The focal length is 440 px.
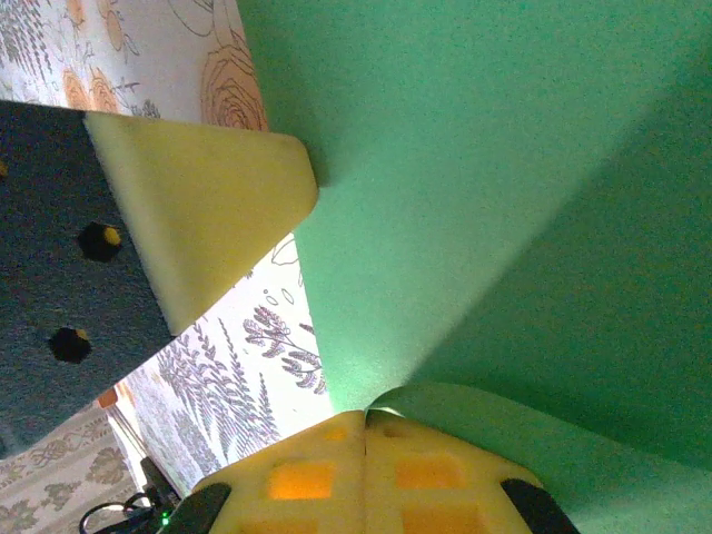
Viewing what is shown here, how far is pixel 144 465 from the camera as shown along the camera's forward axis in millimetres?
464

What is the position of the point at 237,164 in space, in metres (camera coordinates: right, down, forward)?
(-0.021, -0.018, 0.075)

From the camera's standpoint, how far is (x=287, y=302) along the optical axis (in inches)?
4.91

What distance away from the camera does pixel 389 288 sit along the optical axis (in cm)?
8.9

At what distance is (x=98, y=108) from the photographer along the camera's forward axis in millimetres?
188

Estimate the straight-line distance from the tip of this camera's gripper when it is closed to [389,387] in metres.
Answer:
0.012

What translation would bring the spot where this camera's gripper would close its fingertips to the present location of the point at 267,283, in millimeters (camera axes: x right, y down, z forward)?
(-28, -31, 36)

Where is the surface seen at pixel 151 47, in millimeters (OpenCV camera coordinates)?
(-63, -67, 131)

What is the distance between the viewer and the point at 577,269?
0.198ft

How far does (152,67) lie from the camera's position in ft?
0.444

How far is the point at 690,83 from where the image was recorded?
4.5 centimetres

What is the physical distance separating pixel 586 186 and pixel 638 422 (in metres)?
0.035

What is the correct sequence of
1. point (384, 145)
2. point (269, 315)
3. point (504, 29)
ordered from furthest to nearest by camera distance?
point (269, 315) > point (384, 145) > point (504, 29)

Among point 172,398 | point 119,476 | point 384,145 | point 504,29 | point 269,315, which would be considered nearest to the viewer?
point 504,29

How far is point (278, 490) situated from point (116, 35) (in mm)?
156

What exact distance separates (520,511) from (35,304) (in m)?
0.074

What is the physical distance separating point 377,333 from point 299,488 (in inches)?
1.48

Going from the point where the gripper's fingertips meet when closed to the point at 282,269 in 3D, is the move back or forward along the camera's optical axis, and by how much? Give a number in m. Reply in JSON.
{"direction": "forward", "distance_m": 0.027}

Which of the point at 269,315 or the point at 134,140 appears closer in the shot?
the point at 134,140

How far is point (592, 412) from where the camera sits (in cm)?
6.6

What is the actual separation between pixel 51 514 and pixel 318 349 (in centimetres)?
75.5

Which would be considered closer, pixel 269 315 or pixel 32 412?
pixel 32 412

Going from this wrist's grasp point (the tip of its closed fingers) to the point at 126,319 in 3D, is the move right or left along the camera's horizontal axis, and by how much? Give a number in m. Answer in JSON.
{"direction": "left", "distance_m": 0.038}

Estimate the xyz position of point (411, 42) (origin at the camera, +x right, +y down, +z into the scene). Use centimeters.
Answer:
(0.8, -3.5, 6.7)

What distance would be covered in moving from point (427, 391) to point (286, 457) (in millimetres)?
32

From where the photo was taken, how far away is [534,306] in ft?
0.220

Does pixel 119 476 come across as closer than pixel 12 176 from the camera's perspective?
No
